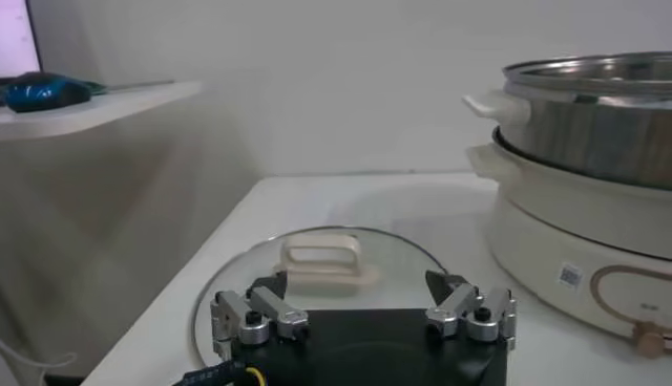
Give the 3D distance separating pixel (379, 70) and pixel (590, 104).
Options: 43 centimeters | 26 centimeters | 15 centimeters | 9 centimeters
43 centimeters

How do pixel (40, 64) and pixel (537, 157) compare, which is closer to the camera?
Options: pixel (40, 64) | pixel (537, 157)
pixel (537, 157)

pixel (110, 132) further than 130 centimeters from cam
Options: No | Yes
No

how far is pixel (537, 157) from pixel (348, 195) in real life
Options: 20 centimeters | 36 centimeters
36 centimeters

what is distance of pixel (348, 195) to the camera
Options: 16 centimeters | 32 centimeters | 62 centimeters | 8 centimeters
62 centimeters

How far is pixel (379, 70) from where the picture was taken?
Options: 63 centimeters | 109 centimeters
63 centimeters

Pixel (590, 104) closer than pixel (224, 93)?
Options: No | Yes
Yes

